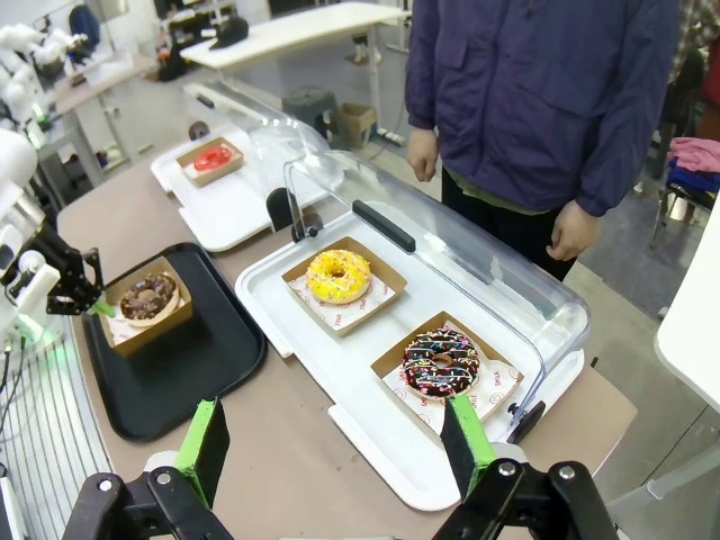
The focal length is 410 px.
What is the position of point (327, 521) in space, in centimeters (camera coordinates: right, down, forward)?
(-2.9, 26.8, 40.8)

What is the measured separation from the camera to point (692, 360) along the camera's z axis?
1.395 ft

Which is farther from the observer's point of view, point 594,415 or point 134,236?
point 134,236

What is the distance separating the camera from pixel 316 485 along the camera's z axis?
0.443m

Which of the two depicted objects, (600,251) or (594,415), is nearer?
(594,415)

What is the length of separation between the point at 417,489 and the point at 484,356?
18.2 cm

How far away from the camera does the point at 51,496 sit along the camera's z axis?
16.94 inches

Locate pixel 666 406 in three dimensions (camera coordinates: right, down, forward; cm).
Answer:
(107.6, 42.6, 107.5)

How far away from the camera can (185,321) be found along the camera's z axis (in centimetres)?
60.7

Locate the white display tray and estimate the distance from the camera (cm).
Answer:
[372, 416], 46.9 cm

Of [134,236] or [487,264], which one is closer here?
[487,264]

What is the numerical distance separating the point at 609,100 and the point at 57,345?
98.3 cm

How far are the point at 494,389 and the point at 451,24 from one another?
1.622 ft

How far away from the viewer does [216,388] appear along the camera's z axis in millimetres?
519

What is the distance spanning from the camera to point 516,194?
0.588 metres

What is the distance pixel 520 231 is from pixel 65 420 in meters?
0.827

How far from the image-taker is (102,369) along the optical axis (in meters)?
0.564

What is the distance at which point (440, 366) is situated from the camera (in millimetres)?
471
